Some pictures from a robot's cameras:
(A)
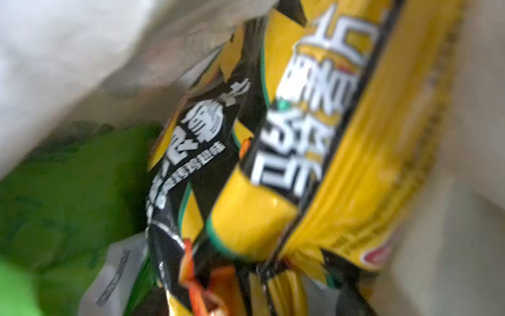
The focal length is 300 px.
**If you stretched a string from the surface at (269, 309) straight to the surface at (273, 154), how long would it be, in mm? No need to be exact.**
41

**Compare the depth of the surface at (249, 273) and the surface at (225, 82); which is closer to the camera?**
surface at (249, 273)

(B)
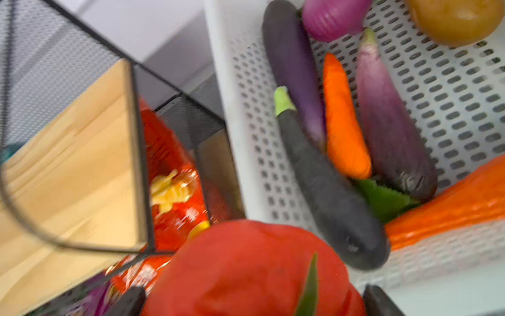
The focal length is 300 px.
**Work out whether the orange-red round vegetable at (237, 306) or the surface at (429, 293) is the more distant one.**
surface at (429, 293)

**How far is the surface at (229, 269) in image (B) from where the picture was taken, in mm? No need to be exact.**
80

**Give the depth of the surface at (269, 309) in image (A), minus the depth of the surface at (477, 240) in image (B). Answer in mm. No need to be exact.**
-103

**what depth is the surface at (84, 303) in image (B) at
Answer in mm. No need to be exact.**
338

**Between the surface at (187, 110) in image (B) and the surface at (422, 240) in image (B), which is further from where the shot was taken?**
surface at (187, 110) in image (B)

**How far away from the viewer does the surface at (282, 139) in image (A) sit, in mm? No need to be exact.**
80

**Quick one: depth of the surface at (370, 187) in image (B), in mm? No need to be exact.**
241

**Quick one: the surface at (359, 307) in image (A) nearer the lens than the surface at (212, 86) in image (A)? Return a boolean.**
True

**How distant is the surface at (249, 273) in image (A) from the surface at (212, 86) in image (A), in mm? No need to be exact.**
80

